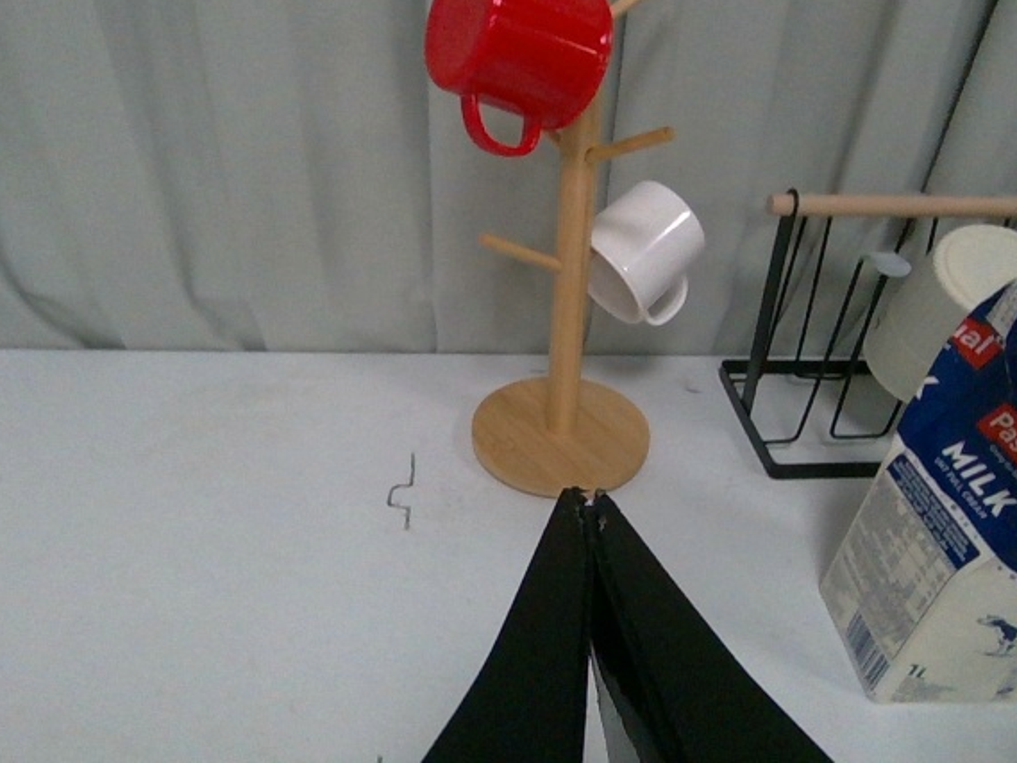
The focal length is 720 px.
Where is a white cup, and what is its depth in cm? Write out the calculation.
Location: (646, 234)
Edges: (620, 318), (665, 186)
Size in pixels = √((665 - 620)² + (318 - 186)²) = 139 px
True size ≈ 9.0 cm
Distance from the camera = focal length × true size / size in pixels = 720 × 9.0 / 139 = 46.6 cm
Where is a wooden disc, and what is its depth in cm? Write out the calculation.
Location: (603, 454)
Edges: (474, 436), (649, 436)
Size in pixels = 649 - 474 = 175 px
True size ≈ 12.2 cm
Distance from the camera = focal length × true size / size in pixels = 720 × 12.2 / 175 = 50.2 cm
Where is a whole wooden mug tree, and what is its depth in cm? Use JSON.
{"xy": [554, 431], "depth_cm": 49.9}
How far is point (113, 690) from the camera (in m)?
0.345
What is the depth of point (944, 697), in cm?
33.9
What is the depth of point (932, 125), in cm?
48.2
